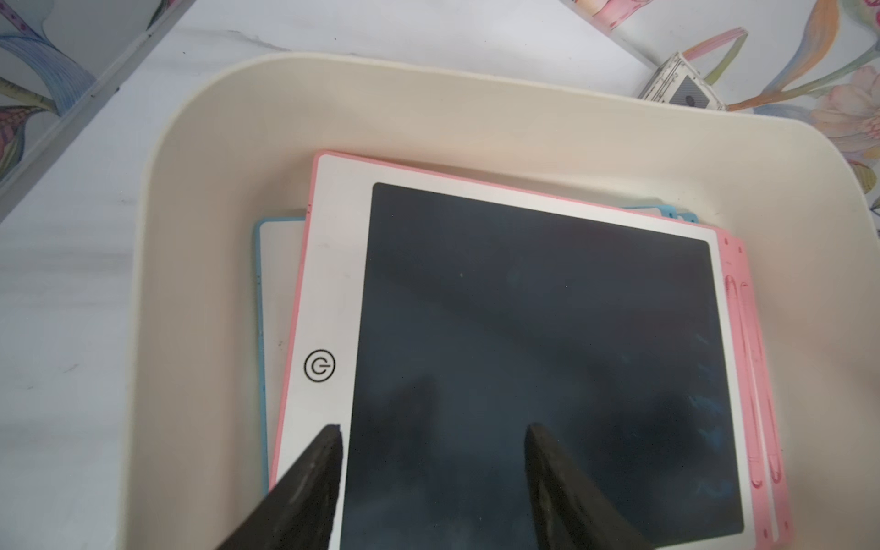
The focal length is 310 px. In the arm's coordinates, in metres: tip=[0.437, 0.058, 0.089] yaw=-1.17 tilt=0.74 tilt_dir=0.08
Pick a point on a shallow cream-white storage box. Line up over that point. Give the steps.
Shallow cream-white storage box: pixel (756, 173)
Where the gripper would land: (407, 412)
Error right in the picture ~ 0.234 m
Error up in the picture ~ 0.133 m
Picture right, in the arm's axes = (cos(yaw), sin(yaw)) = (cos(-1.17), sin(-1.17)) = (0.390, -0.921)
Picture up, in the arm's axes = (-sin(yaw), cos(yaw)) = (0.921, 0.390)
Move = error right * picture right + error up * picture up = 0.234 * (0.390, -0.921) + 0.133 * (0.921, 0.390) = (0.214, -0.164) m
New position = tip + move = (0.437, 0.058) + (0.214, -0.164) = (0.651, -0.106) m
Distance to move = sqrt(0.214**2 + (-0.164)**2) = 0.270 m
Lined up already (within 0.02 m)? 0.270 >= 0.02, so no
